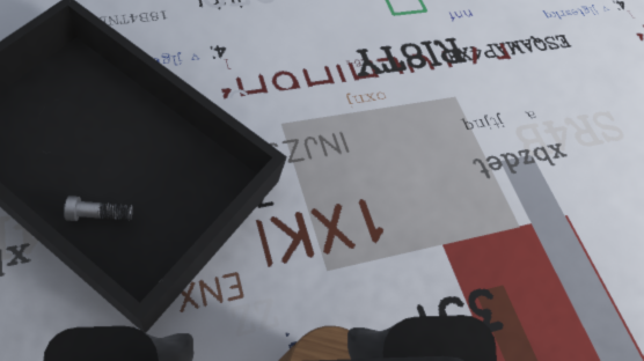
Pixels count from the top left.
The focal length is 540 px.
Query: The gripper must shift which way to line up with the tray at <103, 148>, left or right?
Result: left
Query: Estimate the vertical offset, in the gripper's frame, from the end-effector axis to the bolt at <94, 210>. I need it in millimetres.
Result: up: 19
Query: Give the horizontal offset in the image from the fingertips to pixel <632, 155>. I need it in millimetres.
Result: right: 239
